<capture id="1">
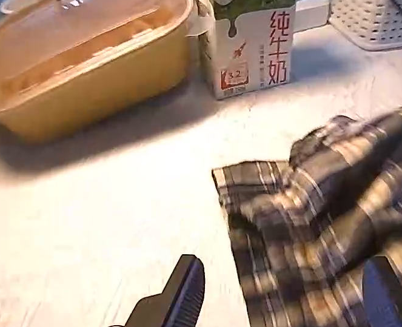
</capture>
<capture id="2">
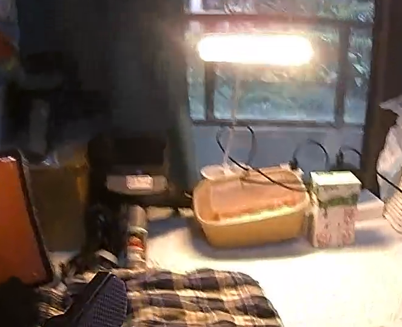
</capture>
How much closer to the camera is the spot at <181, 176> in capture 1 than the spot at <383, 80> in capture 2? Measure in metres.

0.356 meters

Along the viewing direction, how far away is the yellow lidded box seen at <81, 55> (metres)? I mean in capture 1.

0.238 meters

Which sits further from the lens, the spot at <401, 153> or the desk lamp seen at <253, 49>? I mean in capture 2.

the spot at <401, 153>

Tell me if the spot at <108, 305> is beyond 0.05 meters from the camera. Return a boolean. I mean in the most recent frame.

true

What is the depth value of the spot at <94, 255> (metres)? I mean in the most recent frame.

0.463 meters

